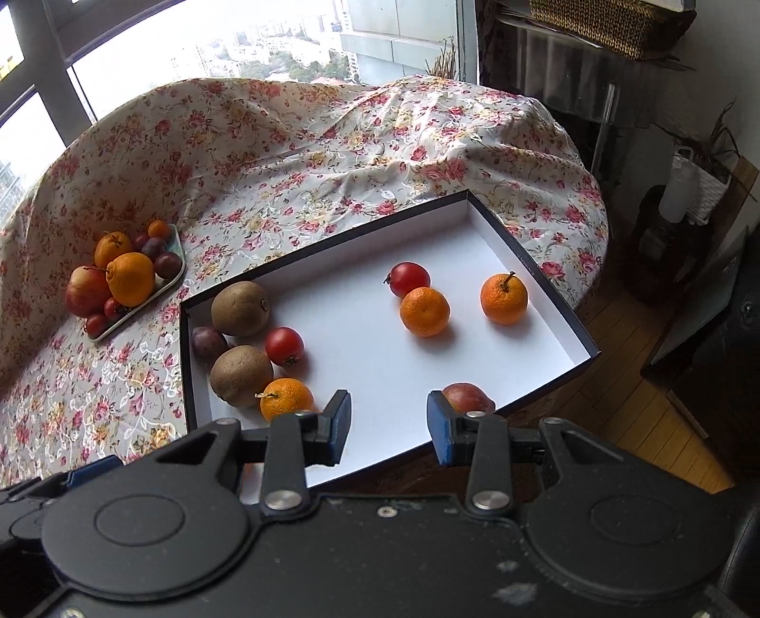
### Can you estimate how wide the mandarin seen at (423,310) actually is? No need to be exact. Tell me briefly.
0.04m wide.

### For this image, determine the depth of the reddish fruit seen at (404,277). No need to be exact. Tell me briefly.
It's about 0.31m away.

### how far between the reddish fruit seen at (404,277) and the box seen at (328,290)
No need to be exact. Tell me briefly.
Straight line: 0.08m.

